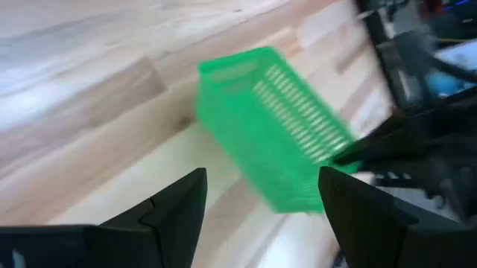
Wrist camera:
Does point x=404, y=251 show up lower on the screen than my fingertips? yes
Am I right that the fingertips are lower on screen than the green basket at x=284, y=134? yes
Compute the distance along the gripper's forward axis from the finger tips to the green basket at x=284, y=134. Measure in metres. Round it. 0.15 meters
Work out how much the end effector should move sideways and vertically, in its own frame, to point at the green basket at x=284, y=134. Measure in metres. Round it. 0.04 meters to the right, 0.03 meters down
